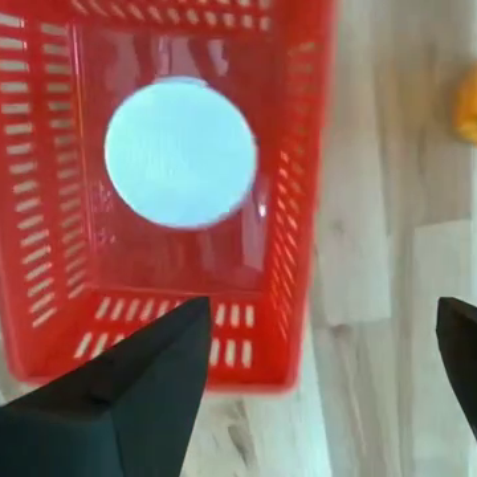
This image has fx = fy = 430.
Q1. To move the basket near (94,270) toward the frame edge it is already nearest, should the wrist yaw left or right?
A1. right

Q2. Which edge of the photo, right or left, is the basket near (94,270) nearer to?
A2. left

